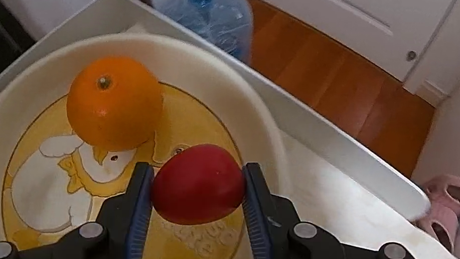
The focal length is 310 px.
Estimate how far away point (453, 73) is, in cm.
80.8
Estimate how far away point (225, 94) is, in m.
0.181
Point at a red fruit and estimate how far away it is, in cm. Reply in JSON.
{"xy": [198, 187], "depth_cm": 10.8}
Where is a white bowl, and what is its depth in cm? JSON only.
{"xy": [184, 66], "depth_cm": 19.4}
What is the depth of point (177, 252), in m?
0.153
